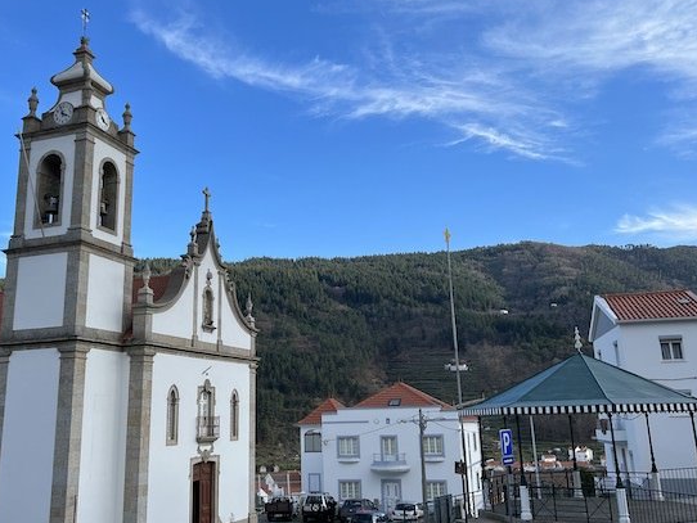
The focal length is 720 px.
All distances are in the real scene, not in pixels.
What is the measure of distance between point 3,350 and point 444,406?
110 feet

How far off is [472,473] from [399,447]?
19.2ft

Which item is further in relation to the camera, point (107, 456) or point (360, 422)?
point (360, 422)

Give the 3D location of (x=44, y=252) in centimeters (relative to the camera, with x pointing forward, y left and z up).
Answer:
(2453, 1060, 31)

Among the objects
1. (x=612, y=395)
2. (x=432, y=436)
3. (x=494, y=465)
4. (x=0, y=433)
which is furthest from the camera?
(x=494, y=465)

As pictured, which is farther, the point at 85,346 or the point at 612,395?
the point at 85,346

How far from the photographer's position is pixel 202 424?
2886 cm

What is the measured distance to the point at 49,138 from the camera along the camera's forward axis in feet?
84.9

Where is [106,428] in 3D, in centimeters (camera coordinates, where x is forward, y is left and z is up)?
(2422, 824, -568)

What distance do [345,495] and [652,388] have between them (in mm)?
35538

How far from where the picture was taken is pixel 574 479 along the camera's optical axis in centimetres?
2581

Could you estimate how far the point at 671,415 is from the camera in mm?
30482

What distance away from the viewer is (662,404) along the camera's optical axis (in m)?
18.1

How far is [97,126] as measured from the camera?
25.8 meters

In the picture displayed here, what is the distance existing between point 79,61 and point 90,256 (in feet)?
26.1

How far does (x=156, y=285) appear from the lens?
2995 cm

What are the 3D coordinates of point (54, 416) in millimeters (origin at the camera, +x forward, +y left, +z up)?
(22915, 9486, -5020)

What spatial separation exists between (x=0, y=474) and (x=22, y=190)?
9982mm

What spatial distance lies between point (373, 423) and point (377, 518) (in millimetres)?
20177

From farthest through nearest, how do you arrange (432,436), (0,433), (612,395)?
(432,436), (0,433), (612,395)

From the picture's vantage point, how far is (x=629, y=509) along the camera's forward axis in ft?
60.8

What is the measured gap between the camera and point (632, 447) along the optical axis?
3267cm

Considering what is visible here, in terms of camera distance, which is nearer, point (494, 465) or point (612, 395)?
point (612, 395)
